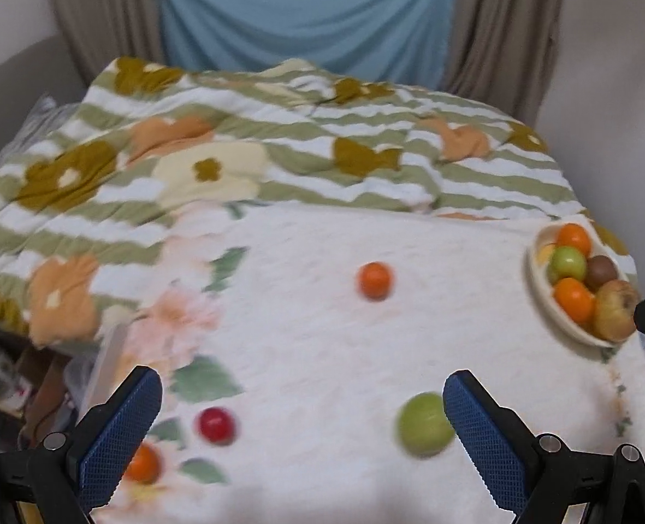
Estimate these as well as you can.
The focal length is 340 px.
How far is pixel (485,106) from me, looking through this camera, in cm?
That's 119.1 centimetres.
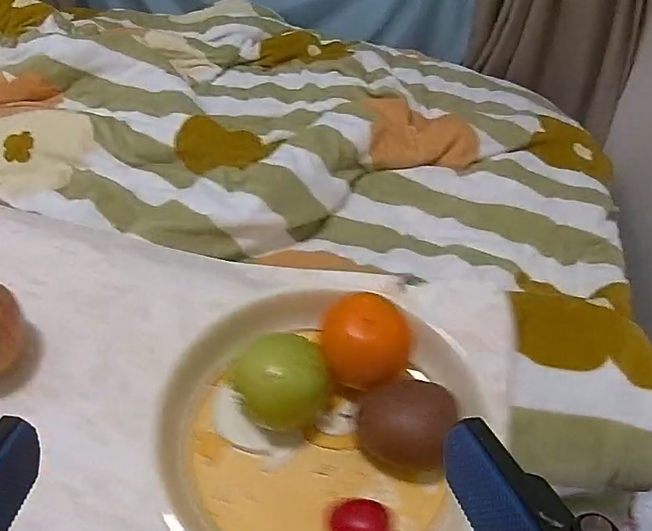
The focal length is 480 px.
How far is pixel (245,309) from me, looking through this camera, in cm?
That's 30.0 centimetres.
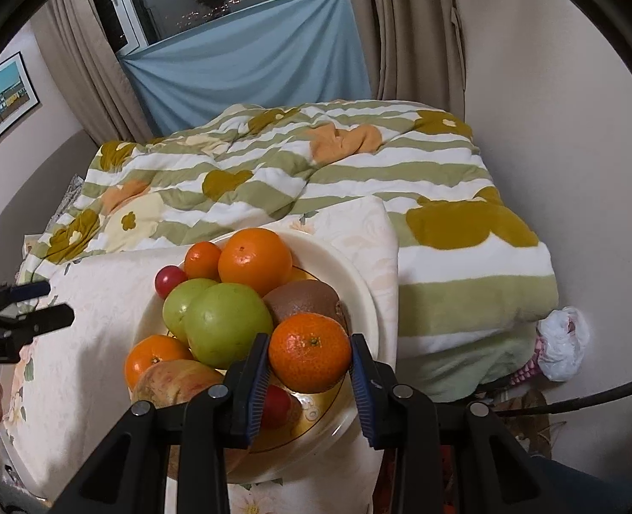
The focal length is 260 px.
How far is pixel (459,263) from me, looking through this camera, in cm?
That's 32.9 centimetres.
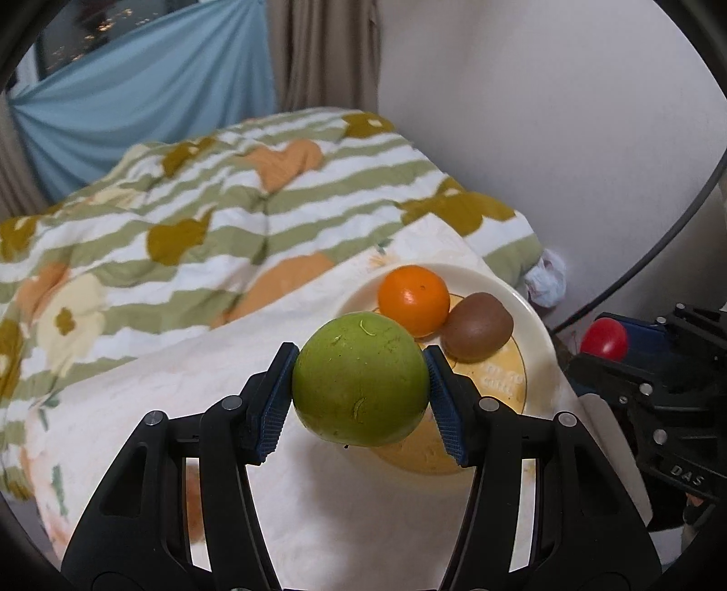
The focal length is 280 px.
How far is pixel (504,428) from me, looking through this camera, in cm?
That's 6.2 centimetres.
